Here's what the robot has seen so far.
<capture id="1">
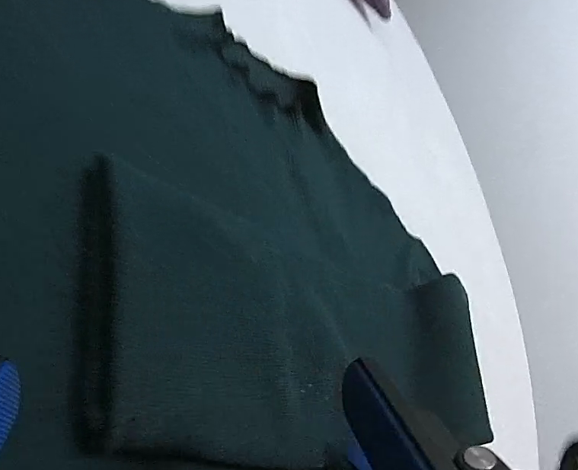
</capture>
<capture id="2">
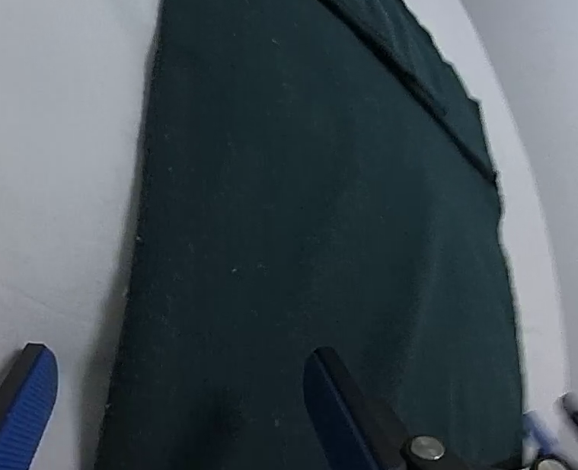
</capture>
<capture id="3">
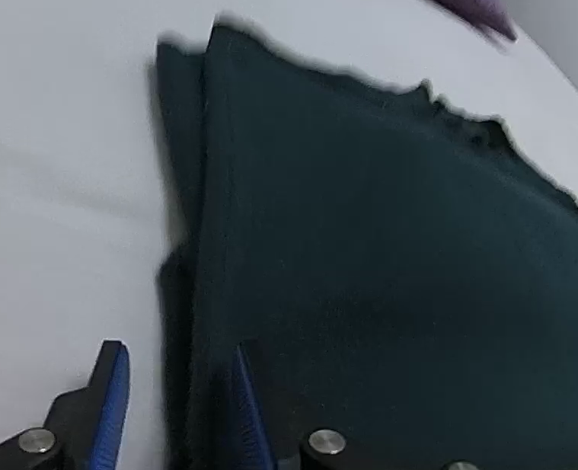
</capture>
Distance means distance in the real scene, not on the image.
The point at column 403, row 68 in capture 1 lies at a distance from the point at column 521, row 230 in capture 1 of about 38.8 in.
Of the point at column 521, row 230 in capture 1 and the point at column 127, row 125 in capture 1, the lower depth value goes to the point at column 127, row 125 in capture 1.
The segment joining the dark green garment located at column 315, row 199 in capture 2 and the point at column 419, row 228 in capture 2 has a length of 4.3 in.
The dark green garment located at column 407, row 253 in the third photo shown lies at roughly 8.3 in from the camera.
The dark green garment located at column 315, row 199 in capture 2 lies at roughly 8.5 in from the camera.
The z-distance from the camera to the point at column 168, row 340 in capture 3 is 5.9 in.
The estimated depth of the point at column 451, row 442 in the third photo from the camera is 6.6 in.
